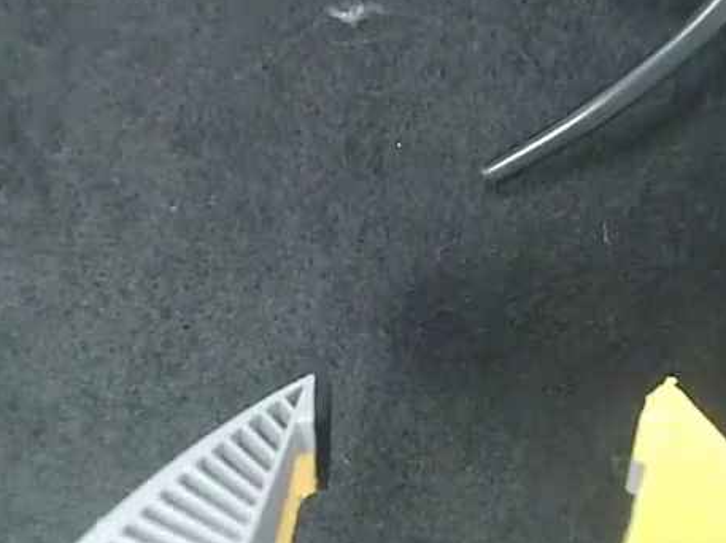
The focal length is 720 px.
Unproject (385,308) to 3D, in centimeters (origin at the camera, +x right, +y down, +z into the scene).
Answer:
(0.5, 0.8, 15.1)

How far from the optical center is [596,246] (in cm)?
14.8

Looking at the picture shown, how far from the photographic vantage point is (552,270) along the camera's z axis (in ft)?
0.49

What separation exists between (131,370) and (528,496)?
0.296 ft

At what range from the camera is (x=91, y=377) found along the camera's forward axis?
155 mm

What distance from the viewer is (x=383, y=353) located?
0.501 feet

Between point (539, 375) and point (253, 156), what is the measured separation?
0.07m

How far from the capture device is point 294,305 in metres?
0.15

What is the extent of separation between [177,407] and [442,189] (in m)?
0.07

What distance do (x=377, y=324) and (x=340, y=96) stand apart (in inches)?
1.86

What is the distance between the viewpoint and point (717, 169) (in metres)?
0.15

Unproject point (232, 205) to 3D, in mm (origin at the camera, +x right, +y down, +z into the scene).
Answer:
(-27, -14, 148)

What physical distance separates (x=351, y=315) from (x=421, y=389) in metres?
0.02

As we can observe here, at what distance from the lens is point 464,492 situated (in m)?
0.16

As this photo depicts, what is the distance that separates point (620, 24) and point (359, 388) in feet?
0.29

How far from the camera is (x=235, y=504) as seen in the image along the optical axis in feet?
0.31

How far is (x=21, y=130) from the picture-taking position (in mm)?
147

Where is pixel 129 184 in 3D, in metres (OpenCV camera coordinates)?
(-0.048, -0.018, 0.148)
